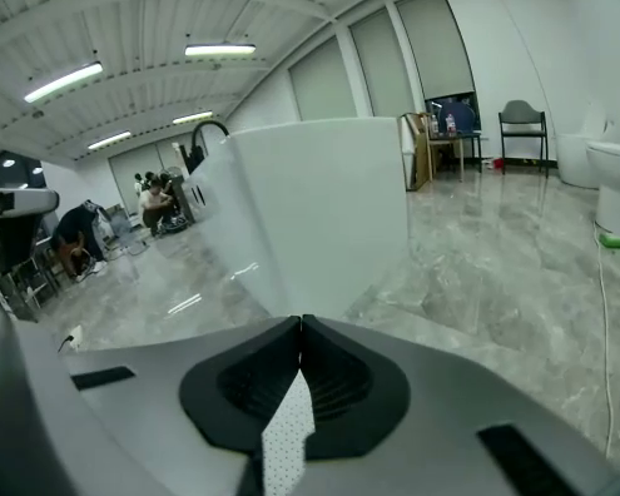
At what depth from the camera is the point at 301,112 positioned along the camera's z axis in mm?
3628

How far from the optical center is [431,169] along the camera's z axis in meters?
1.624

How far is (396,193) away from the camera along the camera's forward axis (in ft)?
2.333

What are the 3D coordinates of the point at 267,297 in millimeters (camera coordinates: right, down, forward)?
(-138, 163, 606)

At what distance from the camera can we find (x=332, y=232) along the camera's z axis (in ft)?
1.634

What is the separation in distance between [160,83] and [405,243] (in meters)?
5.027

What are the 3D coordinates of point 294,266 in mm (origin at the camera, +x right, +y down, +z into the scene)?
(-35, 43, 442)

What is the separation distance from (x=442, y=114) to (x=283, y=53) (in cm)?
341.0

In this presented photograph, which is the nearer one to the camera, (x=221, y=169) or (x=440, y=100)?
(x=221, y=169)

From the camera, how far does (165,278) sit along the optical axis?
117.6 cm

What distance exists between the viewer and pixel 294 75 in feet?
10.359

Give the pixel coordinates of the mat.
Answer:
(283, 440)

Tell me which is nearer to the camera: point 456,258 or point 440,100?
point 456,258

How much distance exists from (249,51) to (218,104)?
246.6 centimetres

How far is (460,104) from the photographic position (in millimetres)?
1518

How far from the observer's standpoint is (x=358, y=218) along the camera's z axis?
0.564 meters

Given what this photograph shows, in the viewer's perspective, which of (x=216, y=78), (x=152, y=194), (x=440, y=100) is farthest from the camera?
(x=216, y=78)

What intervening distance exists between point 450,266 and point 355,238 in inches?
17.44

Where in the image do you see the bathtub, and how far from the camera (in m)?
[307,207], 0.423 m
